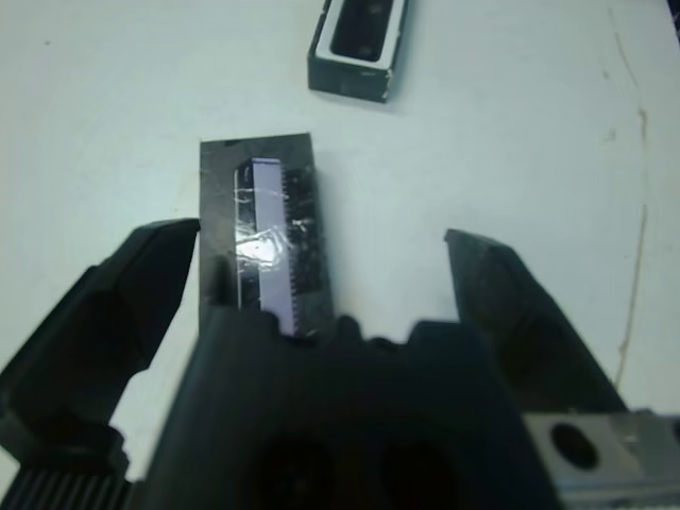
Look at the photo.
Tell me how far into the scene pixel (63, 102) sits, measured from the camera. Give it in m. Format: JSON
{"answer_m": 0.193}

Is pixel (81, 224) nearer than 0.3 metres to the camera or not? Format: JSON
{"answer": true}

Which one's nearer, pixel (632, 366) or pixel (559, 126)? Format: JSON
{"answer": "pixel (632, 366)"}

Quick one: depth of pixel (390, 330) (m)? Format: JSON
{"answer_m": 0.150}

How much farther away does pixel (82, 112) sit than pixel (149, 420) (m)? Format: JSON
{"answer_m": 0.052}

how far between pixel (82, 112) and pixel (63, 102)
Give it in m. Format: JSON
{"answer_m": 0.017}

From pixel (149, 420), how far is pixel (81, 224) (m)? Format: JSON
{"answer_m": 0.108}

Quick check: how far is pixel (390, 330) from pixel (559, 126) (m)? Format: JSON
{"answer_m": 0.163}

